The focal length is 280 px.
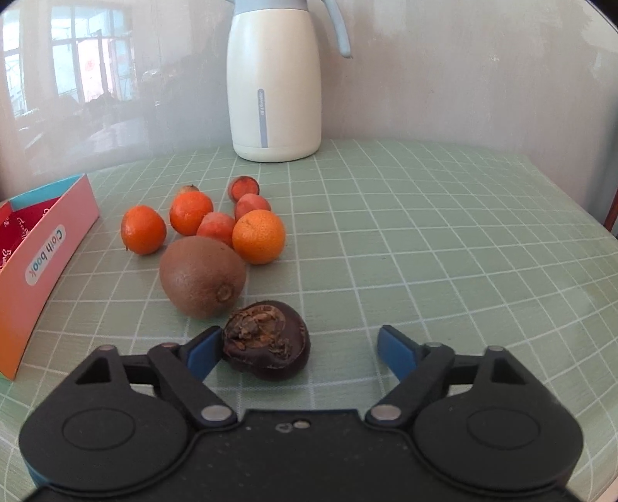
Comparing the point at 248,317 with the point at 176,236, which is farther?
the point at 176,236

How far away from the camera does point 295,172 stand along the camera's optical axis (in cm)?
34.4

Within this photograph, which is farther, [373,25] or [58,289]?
[373,25]

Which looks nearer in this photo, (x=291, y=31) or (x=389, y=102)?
(x=291, y=31)

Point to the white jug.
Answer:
(274, 85)

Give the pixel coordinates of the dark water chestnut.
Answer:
(266, 340)

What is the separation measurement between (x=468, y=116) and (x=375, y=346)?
517 millimetres

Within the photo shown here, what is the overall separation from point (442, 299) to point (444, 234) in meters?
0.084

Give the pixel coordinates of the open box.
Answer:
(42, 247)

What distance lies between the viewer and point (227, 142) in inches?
18.25

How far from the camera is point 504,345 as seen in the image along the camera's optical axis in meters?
0.147

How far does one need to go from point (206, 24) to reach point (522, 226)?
1.756ft

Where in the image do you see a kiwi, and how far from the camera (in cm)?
(203,276), 15.2 cm

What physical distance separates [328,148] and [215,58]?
246mm

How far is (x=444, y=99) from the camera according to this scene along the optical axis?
17.32 inches

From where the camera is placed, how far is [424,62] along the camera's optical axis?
39.9 cm

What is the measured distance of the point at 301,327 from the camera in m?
0.142

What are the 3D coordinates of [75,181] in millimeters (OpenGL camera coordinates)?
(-277, 87, -252)

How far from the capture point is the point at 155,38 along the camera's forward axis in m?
0.338

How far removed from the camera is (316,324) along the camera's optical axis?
0.170 metres

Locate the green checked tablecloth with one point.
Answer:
(444, 240)

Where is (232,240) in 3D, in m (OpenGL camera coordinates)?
(-0.054, 0.007, -0.199)
